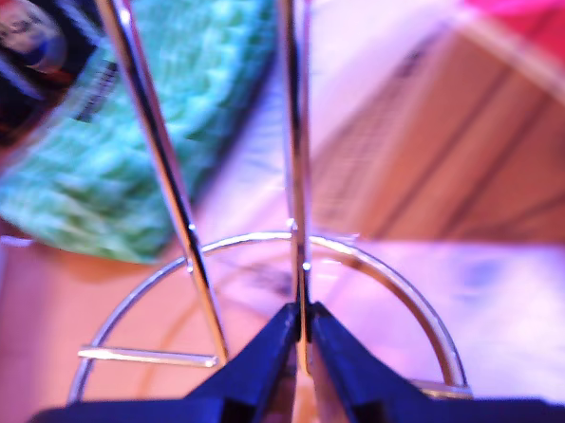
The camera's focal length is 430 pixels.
Of the surface at [356, 266] and the surface at [33, 61], the one farther from the camera is the surface at [33, 61].
Between the surface at [460, 244] and the surface at [484, 36], the nearer to the camera turns out to be the surface at [460, 244].
Looking at the surface at [152, 239] and the surface at [392, 254], what sits nearer the lens is the surface at [392, 254].
distance from the surface at [198, 173] to the surface at [356, 266] is roughly 0.099 m
The surface at [198, 173] appears at a camera distance of 0.231 m.
Taking depth into account, the surface at [152, 239] and the surface at [392, 254] are 0.122 m apart.
